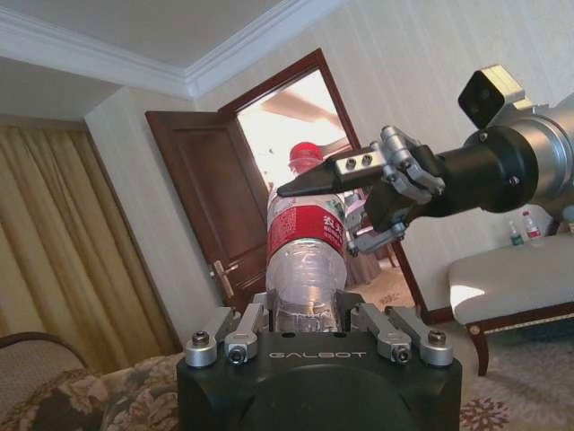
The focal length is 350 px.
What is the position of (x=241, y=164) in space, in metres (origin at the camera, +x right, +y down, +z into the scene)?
(-0.355, -0.421, 2.687)

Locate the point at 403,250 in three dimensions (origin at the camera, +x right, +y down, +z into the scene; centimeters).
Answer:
(80.2, 21.5, 246.7)

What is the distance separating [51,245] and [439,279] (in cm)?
260.9

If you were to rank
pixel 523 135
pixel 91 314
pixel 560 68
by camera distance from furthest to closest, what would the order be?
pixel 91 314, pixel 560 68, pixel 523 135

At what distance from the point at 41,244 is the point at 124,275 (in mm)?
609

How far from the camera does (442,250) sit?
2.363 m

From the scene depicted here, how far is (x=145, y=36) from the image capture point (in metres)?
2.210

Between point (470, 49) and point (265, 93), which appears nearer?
point (470, 49)

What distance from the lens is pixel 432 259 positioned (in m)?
2.400

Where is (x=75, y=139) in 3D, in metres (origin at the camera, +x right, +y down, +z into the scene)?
(-1.663, -0.630, 2.741)

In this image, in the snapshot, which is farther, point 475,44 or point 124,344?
point 124,344

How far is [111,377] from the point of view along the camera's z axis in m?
1.570

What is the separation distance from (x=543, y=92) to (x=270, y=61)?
1755mm

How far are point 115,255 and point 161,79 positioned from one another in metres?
1.360

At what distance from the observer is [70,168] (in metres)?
2.635

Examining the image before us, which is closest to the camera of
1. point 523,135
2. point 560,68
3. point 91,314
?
point 523,135

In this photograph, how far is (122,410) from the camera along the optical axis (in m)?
1.151

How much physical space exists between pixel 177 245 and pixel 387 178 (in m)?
2.215

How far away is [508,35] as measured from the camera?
6.629 feet

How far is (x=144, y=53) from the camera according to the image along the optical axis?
7.849 feet

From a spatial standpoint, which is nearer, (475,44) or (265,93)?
(475,44)

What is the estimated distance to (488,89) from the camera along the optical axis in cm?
30.3

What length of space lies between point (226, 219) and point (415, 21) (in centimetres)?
173.7
